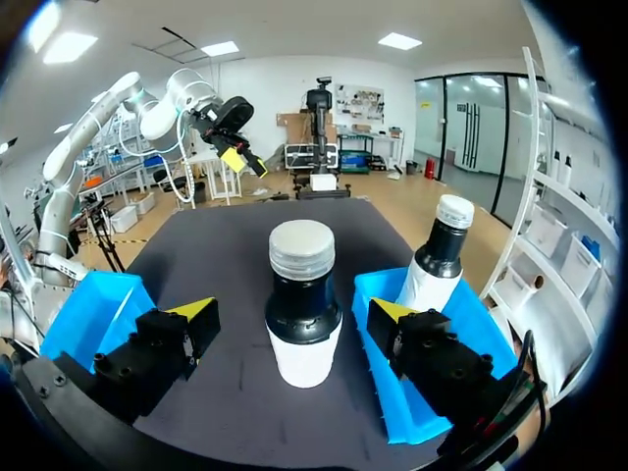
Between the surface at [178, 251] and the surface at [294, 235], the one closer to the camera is the surface at [294, 235].
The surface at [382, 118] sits 3.902 metres from the camera.
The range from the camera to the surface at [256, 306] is 0.315 metres.
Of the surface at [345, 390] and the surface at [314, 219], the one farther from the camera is the surface at [314, 219].
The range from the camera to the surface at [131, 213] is 2.117 metres.
